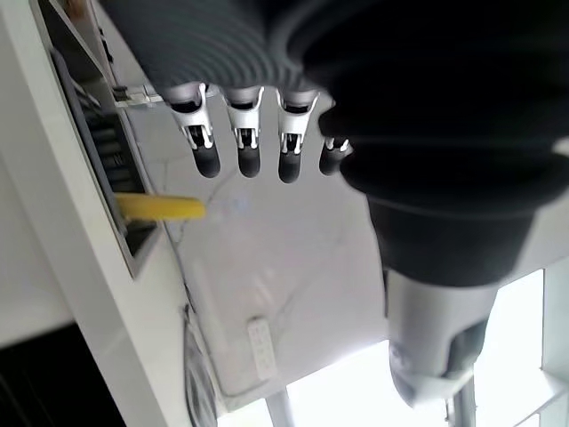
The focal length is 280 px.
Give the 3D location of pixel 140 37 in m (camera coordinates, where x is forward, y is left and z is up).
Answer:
(0.062, 0.033, 0.043)

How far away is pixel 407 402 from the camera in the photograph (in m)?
0.09

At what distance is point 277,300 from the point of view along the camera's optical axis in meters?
0.94

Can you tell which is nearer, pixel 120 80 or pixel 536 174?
pixel 536 174

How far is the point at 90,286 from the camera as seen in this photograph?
26.3 cm

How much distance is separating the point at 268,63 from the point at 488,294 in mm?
69

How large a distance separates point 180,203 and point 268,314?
59.2cm

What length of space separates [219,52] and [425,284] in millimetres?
68

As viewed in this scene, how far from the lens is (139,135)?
0.75 meters

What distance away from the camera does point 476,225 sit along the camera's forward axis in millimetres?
53

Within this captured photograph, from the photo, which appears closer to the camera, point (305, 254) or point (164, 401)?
point (164, 401)

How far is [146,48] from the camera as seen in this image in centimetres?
6.5

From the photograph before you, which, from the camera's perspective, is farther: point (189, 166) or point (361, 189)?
point (189, 166)

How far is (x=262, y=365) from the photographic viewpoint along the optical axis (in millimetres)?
959

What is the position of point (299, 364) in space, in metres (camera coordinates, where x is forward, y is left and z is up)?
(1.002, -0.039, -0.481)

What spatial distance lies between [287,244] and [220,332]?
35.6 centimetres

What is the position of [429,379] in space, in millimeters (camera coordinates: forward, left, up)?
(75, -38, -40)

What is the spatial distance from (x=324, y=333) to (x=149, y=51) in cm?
105.0

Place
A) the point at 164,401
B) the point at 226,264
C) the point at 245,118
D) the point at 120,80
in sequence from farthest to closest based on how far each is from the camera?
the point at 226,264 > the point at 120,80 > the point at 164,401 > the point at 245,118

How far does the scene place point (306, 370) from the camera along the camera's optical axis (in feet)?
3.33

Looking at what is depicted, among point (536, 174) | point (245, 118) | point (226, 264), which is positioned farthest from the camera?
point (226, 264)

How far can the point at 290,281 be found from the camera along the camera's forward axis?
0.94 metres
